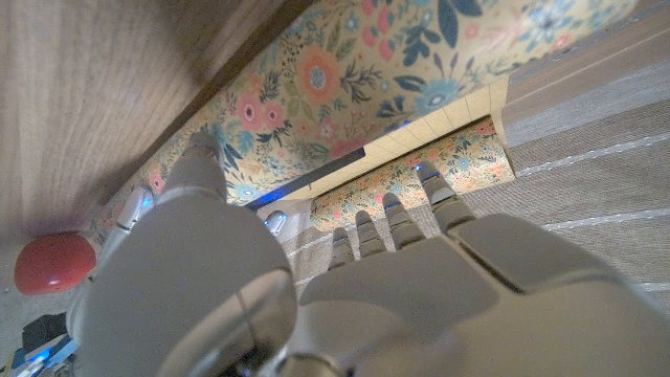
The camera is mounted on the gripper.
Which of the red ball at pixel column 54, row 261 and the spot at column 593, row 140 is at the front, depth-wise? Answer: I'd say the red ball at pixel column 54, row 261.
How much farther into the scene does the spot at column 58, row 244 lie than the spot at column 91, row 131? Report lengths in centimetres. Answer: The spot at column 58, row 244 is farther by 17.1 cm.
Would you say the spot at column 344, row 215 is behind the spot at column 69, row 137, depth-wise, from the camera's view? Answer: yes
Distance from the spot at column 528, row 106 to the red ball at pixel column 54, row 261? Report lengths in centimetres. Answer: Around 76.5 cm.
